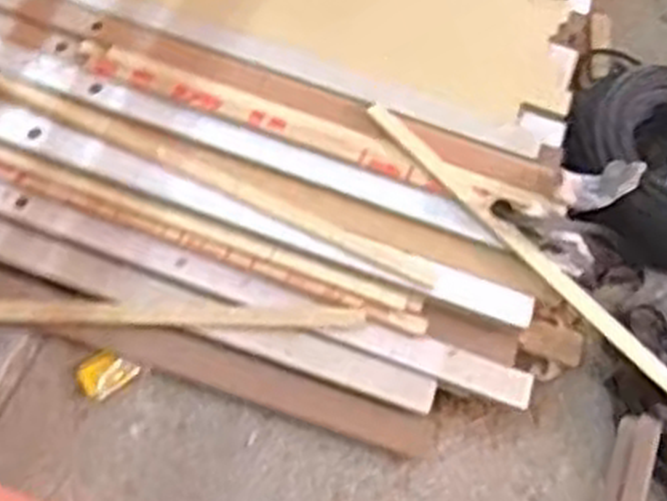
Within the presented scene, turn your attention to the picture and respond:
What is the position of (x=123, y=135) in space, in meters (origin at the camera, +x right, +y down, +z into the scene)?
(-0.375, -0.206, 1.646)

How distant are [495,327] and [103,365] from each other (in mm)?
654

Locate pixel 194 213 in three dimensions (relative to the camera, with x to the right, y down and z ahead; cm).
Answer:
(-24.3, -6.5, 162.0)

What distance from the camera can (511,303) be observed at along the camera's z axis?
1.608m

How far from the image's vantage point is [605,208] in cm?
166.6

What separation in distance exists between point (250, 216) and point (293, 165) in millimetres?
122

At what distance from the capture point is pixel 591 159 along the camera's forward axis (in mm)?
1667

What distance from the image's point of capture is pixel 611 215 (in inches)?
65.57

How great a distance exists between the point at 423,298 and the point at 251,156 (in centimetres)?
39.0

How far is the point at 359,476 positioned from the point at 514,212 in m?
0.508

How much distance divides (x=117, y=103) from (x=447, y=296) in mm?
677

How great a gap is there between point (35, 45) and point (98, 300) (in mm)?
500

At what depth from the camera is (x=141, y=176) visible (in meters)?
1.632

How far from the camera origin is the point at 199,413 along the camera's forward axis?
1544 mm

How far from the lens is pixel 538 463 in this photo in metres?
1.565

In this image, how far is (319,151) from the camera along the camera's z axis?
5.442ft

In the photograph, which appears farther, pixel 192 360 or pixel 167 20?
pixel 167 20

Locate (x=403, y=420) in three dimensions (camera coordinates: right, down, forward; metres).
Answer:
(0.114, 0.273, 1.571)

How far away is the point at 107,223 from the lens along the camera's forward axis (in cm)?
160.6

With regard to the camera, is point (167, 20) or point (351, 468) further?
point (167, 20)
